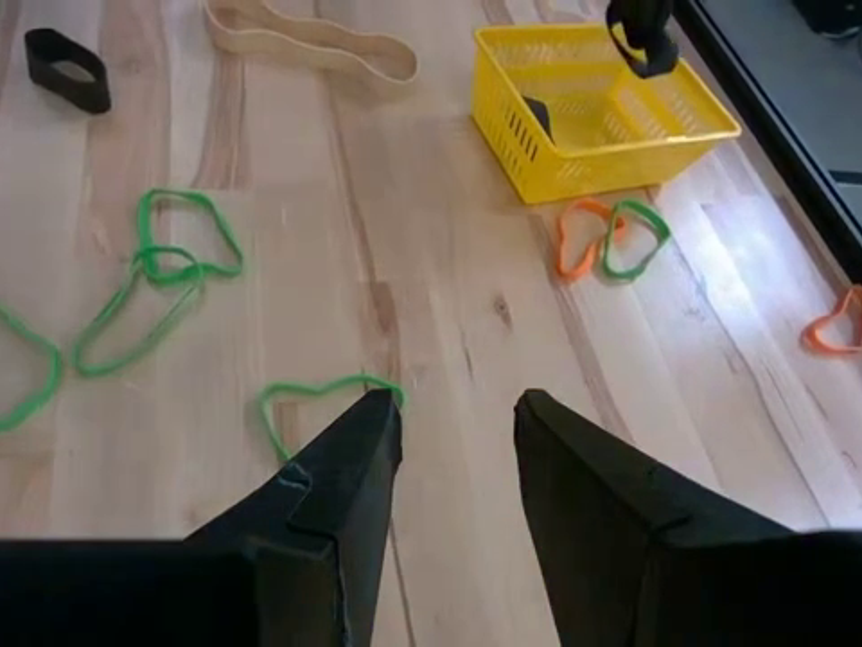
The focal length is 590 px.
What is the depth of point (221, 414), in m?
0.258
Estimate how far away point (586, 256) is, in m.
0.358
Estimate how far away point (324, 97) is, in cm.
38.1
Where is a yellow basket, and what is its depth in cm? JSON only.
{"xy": [634, 126], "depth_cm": 43.3}
